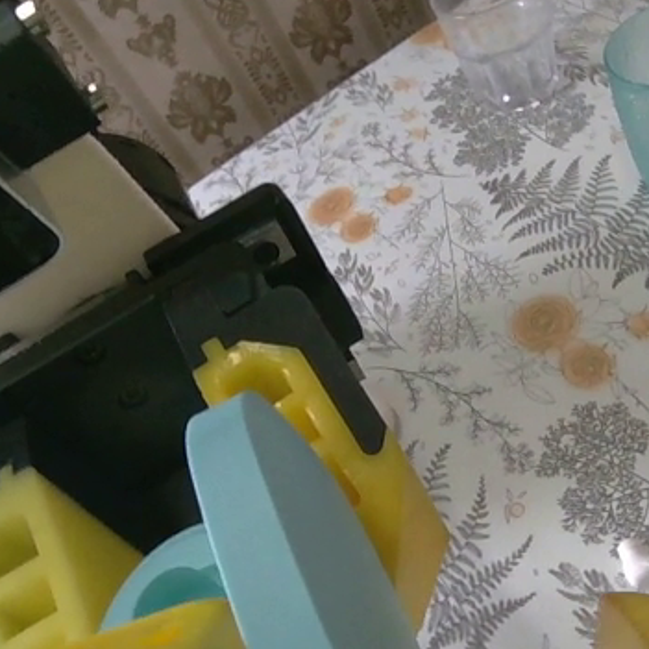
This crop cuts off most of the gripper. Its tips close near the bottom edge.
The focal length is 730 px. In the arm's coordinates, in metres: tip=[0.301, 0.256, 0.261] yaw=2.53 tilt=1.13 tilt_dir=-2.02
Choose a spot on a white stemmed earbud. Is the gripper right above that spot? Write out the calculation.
White stemmed earbud: at (644, 564)
Spot straight below the gripper: (423, 631)
Gap right in the image ≈ 0.026 m
Gap up in the image ≈ 0.093 m
Image right, in the arm's axes = (cos(yaw), sin(yaw)) = (cos(2.53), sin(2.53)) = (-0.819, 0.574)
Image up, in the arm's axes = (-sin(yaw), cos(yaw)) = (-0.574, -0.819)
Move = gap right × image right + gap up × image up = 0.026 × (-0.819, 0.574) + 0.093 × (-0.574, -0.819) = (-0.075, -0.061) m
Goal = tip + move = (0.301, 0.256) + (-0.075, -0.061) = (0.226, 0.195) m
Distance to move = √((-0.075)² + (-0.061)²) = 0.097 m
Lined up (within 0.02 m)? 0.097 ≥ 0.02, so no
